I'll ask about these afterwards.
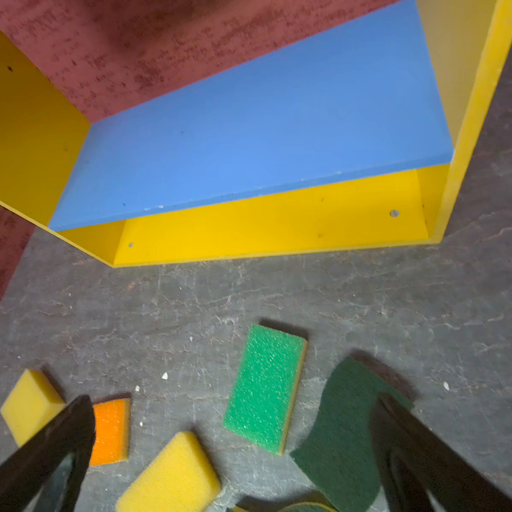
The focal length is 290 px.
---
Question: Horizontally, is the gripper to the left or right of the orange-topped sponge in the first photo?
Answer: Right

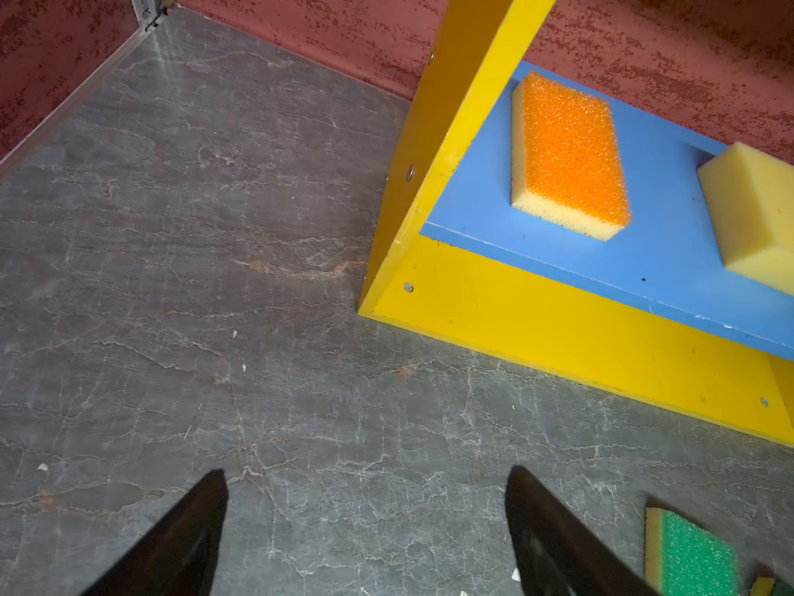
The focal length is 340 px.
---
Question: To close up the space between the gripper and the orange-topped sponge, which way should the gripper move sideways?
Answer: Right

